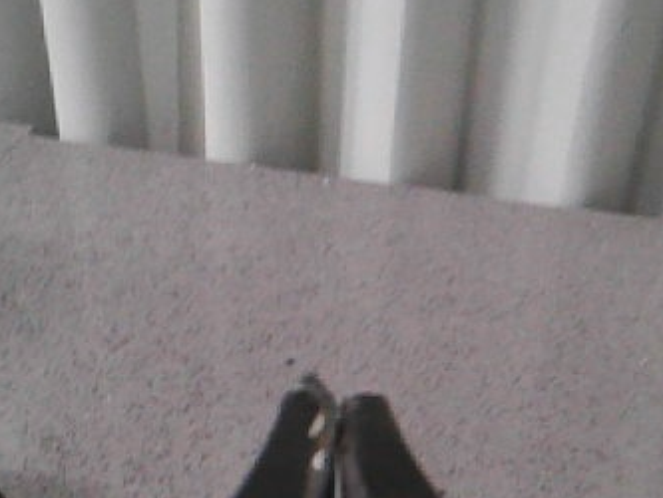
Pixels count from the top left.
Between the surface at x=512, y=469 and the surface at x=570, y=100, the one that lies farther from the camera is the surface at x=570, y=100.
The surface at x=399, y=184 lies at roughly seven hundred twenty-five millimetres from the camera.
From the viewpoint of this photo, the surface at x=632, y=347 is five hundred eighty-seven millimetres away.
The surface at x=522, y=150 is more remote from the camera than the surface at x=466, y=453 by one hundred ninety-six millimetres.
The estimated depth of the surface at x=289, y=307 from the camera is six hundred six millimetres.
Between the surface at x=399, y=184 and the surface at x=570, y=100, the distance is one hundred thirty-nine millimetres.
